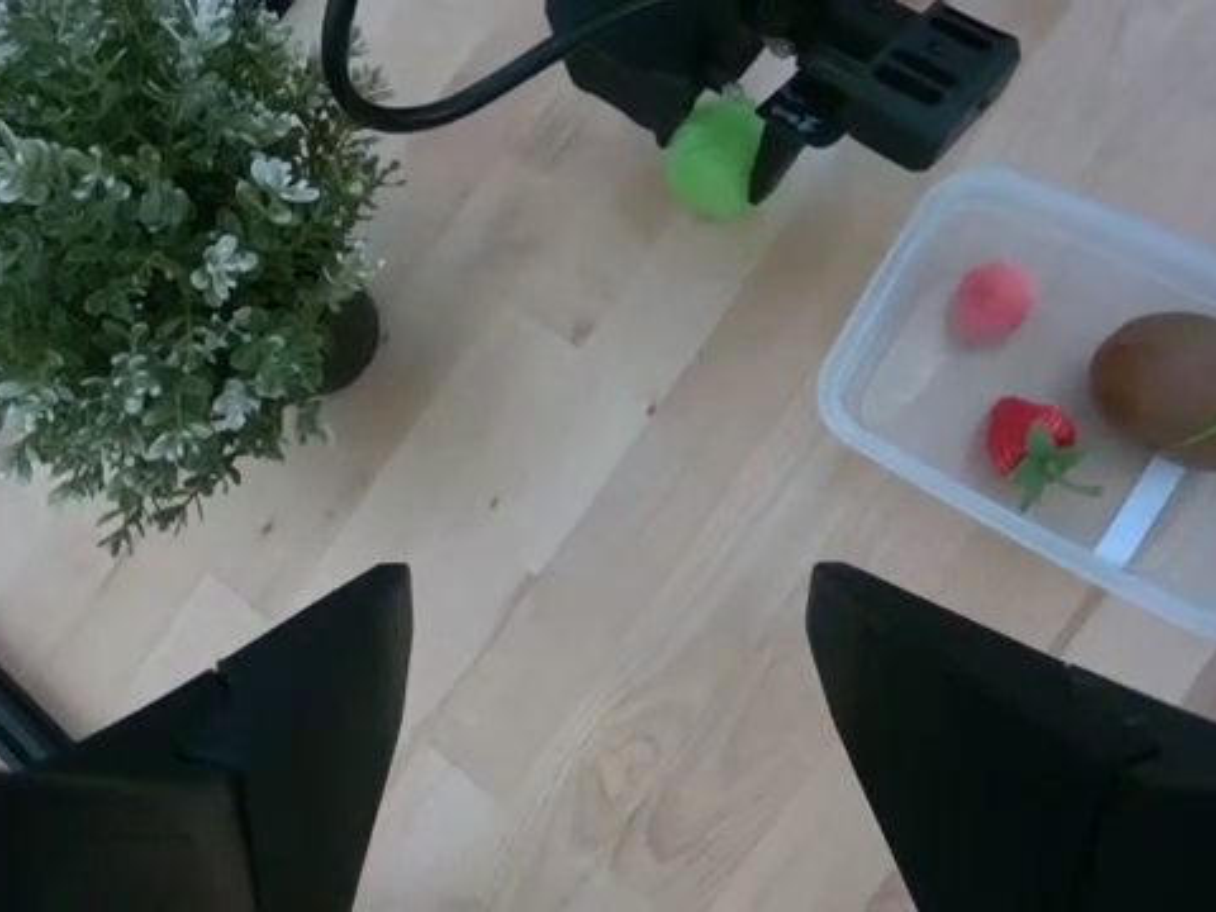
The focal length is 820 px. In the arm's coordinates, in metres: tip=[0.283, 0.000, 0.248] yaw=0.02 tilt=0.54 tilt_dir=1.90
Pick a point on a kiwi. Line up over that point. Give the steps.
Kiwi: pixel (1197, 381)
Spot straight below the gripper: (672, 603)
Error right in the picture ≈ 0.188 m
Error up in the picture ≈ 0.076 m
Picture right, in the arm's axes = (cos(yaw), sin(yaw)) = (cos(0.02), sin(0.02)) = (1.000, 0.020)
Picture up, in the arm's axes = (-sin(yaw), cos(yaw)) = (-0.020, 1.000)
Move = error right * picture right + error up * picture up = 0.188 * (1.000, 0.020) + 0.076 * (-0.020, 1.000) = (0.186, 0.080) m
New position = tip + move = (0.283, 0.000) + (0.186, 0.080) = (0.469, 0.080) m
Distance to move = sqrt(0.186^2 + 0.080^2) = 0.202 m
Lined up already (within 0.02 m)? 0.202 >= 0.02, so no
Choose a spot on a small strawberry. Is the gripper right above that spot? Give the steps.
Small strawberry: pixel (1032, 442)
Spot straight below the gripper: (672, 603)
Error right in the picture ≈ 0.139 m
Error up in the picture ≈ 0.060 m
Picture right, in the arm's axes = (cos(yaw), sin(yaw)) = (cos(0.02), sin(0.02)) = (1.000, 0.020)
Picture up, in the arm's axes = (-sin(yaw), cos(yaw)) = (-0.020, 1.000)
Move = error right * picture right + error up * picture up = 0.139 * (1.000, 0.020) + 0.060 * (-0.020, 1.000) = (0.138, 0.063) m
New position = tip + move = (0.283, 0.000) + (0.138, 0.063) = (0.421, 0.063) m
Distance to move = sqrt(0.138^2 + 0.063^2) = 0.152 m
Lined up (within 0.02 m)? 0.152 >= 0.02, so no
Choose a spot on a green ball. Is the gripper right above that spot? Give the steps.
Green ball: pixel (723, 127)
Spot straight below the gripper: (672, 603)
Error right in the picture ≈ 0.028 m
Error up in the picture ≈ 0.199 m
Picture right, in the arm's axes = (cos(yaw), sin(yaw)) = (cos(0.02), sin(0.02)) = (1.000, 0.020)
Picture up, in the arm's axes = (-sin(yaw), cos(yaw)) = (-0.020, 1.000)
Move = error right * picture right + error up * picture up = 0.028 * (1.000, 0.020) + 0.199 * (-0.020, 1.000) = (0.024, 0.200) m
New position = tip + move = (0.283, 0.000) + (0.024, 0.200) = (0.307, 0.200) m
Distance to move = sqrt(0.024^2 + 0.200^2) = 0.201 m
Lined up (within 0.02 m)? 0.201 >= 0.02, so no
